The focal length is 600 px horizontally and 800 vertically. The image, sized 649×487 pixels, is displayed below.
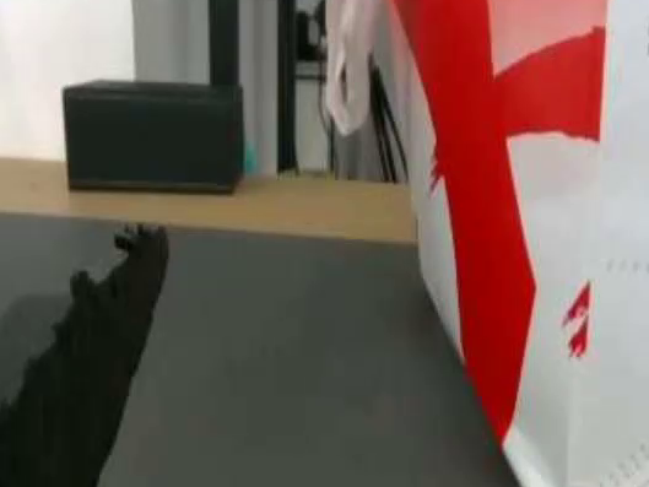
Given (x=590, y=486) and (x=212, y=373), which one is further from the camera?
(x=212, y=373)

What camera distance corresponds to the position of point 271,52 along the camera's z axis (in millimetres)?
1523

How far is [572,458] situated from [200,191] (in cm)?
59.5

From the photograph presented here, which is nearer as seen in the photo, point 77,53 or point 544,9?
point 544,9

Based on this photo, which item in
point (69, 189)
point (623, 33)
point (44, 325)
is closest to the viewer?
point (44, 325)

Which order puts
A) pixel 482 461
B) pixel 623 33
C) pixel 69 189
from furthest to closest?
pixel 69 189
pixel 482 461
pixel 623 33

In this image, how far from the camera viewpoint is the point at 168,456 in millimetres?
303

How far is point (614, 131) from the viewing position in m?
0.212

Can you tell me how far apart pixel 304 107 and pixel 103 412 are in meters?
1.959

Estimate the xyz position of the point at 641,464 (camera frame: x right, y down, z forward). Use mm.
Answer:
(123, 64, 222)

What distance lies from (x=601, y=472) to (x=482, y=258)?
0.255 ft

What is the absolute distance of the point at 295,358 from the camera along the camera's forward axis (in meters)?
0.390

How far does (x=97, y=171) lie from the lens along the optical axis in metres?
0.751

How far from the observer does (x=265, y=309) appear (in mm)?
455

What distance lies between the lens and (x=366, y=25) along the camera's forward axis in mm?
301

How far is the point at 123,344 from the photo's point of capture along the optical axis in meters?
0.108

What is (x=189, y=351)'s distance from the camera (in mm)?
399

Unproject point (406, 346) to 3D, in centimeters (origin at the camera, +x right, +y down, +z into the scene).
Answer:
(5.7, 5.2, 40.1)

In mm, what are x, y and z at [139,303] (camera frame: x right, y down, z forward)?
(-34, 8, 114)

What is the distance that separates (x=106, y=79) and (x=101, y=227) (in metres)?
0.267

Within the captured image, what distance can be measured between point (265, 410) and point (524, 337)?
0.159 metres

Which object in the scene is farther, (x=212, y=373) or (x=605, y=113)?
(x=212, y=373)

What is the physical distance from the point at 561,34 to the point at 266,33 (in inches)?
52.03
